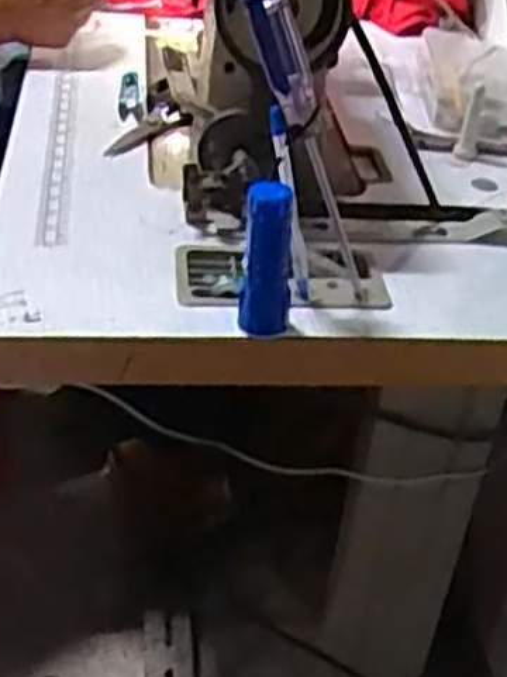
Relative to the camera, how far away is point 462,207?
0.791 metres

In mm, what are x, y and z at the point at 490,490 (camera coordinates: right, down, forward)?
(243, 156, 976)

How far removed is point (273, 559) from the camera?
1.422 m

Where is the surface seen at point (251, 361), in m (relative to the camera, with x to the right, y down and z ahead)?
(-0.001, 0.015, 0.637)

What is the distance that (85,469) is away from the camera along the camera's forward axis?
5.112ft

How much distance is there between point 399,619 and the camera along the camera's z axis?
37.39 inches

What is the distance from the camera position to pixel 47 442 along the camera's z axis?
1.564 meters

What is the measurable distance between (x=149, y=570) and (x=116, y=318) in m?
0.937

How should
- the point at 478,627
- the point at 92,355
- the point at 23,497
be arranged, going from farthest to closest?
the point at 23,497, the point at 478,627, the point at 92,355

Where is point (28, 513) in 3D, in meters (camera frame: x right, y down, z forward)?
(-0.364, 0.285, 1.585)

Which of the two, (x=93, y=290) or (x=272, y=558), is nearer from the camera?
(x=93, y=290)

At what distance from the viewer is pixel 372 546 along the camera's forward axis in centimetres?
91.4

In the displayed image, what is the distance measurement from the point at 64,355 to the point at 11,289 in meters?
0.066

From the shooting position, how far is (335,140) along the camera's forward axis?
3.090 ft

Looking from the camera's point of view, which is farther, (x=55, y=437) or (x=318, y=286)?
(x=55, y=437)

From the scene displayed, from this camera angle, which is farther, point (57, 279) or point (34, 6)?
point (34, 6)

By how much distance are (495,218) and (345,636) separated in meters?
0.453

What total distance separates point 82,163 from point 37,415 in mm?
779

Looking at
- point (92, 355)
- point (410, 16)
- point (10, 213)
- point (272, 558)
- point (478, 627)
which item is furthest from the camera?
point (272, 558)

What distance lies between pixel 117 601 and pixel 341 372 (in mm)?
965

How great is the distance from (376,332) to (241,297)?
9.4cm

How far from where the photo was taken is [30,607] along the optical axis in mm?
1534

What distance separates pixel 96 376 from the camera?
639mm
